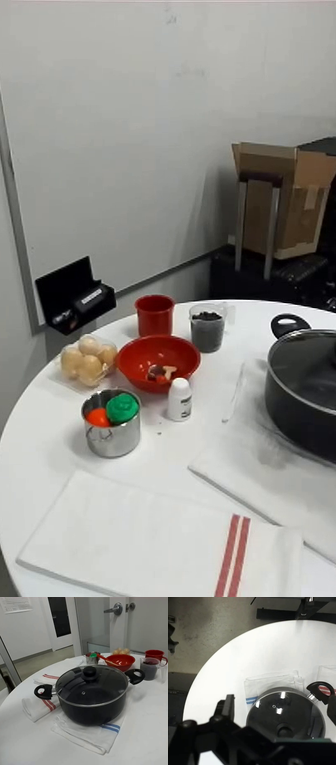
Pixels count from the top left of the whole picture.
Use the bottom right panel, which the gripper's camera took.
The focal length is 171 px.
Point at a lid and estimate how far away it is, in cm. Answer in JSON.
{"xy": [289, 705], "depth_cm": 54.1}
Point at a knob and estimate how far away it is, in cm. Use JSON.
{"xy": [285, 731], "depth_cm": 50.3}
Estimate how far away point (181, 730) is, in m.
0.103
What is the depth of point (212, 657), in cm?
67.2
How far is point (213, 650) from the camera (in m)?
1.602
